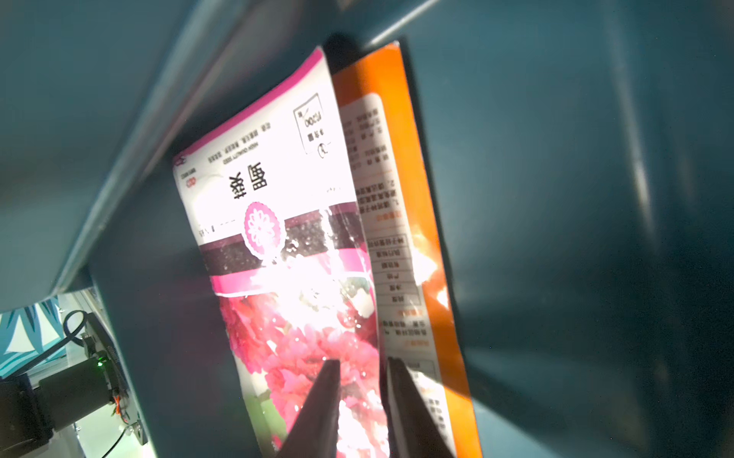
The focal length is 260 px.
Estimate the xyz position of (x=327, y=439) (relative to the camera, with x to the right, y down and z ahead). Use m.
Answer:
(-0.009, 0.053, 0.068)

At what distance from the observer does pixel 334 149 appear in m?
0.085

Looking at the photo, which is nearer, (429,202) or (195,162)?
(429,202)

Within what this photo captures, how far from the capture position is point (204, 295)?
132 mm

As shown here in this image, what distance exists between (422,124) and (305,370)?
0.106 m

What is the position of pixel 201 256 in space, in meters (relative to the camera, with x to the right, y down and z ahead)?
(-0.081, 0.015, 0.132)

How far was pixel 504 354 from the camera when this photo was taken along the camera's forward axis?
8.7cm

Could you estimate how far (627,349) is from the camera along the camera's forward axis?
0.070m

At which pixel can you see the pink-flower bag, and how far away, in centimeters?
(286, 237), 10.4 centimeters

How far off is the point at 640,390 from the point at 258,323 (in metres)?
0.135

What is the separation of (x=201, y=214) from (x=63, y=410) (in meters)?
0.408

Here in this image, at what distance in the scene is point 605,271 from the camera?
0.069 m

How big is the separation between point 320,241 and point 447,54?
69 mm

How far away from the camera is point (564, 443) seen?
0.269 ft

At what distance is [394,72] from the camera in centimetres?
7.9

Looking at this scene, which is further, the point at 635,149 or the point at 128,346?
the point at 128,346

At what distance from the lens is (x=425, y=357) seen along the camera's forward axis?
0.324ft
